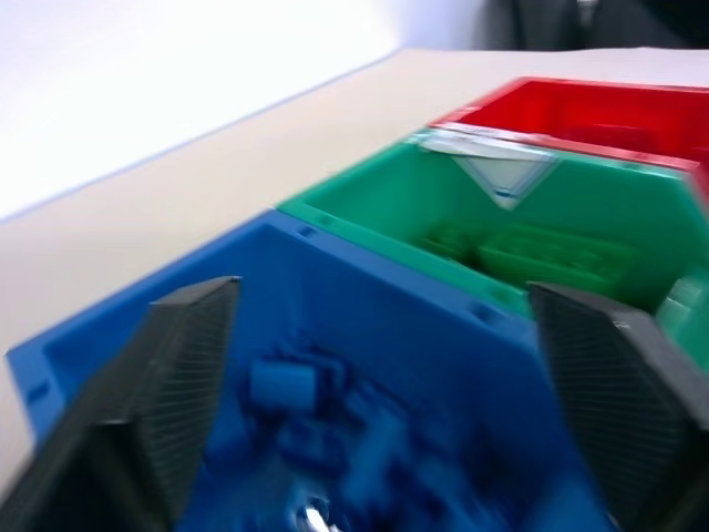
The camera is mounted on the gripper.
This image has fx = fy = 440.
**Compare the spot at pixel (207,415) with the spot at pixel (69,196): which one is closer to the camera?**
the spot at pixel (207,415)

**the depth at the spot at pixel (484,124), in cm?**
31.0 cm

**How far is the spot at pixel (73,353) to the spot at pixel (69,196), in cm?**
40.7 cm

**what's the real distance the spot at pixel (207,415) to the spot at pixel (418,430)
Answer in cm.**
11.9 cm

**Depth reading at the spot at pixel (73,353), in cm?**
16.6 cm

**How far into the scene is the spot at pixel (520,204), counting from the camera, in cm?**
24.5 cm

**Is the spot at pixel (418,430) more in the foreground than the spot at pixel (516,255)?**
yep

